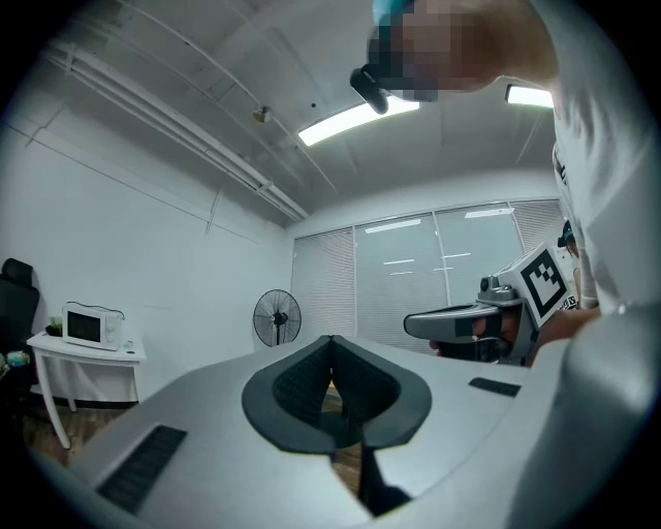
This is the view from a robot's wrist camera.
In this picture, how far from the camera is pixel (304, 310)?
About 2.43 metres

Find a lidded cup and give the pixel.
No lidded cup in view

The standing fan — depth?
About 2.10 metres

